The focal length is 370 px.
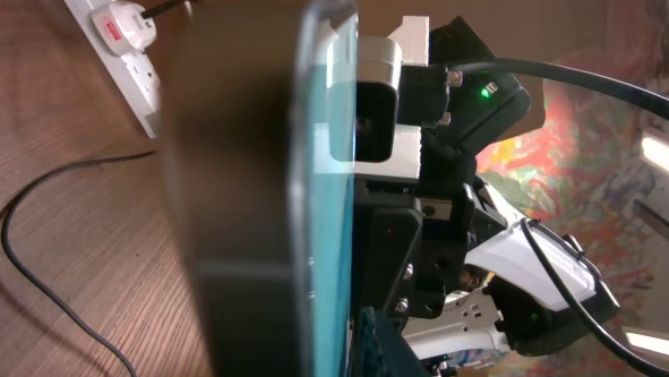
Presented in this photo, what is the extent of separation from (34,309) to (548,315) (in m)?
0.470

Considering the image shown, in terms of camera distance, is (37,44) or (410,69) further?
(37,44)

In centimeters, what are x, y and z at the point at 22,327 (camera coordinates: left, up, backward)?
(22.3, -9.9, -26.2)

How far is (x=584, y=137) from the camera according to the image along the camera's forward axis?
7.919 feet

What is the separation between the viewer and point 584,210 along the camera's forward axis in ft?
8.735

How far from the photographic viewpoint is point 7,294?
26.0cm

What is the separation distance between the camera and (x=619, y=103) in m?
2.314

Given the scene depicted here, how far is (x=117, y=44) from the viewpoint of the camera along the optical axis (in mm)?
394

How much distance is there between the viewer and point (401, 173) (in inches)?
5.85

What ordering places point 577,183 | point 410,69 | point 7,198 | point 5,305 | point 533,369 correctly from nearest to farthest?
point 410,69 → point 5,305 → point 7,198 → point 577,183 → point 533,369

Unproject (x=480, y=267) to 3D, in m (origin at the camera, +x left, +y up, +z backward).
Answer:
(-0.127, -0.069, -0.314)

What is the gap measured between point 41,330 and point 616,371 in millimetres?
4575

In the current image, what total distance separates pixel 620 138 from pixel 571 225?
0.705 meters

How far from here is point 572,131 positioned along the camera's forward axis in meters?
2.396

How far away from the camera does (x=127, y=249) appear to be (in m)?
0.374

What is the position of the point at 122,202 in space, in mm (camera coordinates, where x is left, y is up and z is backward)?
(222, -14, -387)

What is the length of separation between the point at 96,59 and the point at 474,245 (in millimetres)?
431

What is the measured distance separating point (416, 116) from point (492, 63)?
0.262ft

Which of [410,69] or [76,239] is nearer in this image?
[410,69]

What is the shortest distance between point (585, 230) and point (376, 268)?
3.241 metres

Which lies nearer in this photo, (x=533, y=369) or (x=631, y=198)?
(x=631, y=198)

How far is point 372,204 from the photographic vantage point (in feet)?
0.453

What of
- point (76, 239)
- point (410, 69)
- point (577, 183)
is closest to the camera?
point (410, 69)
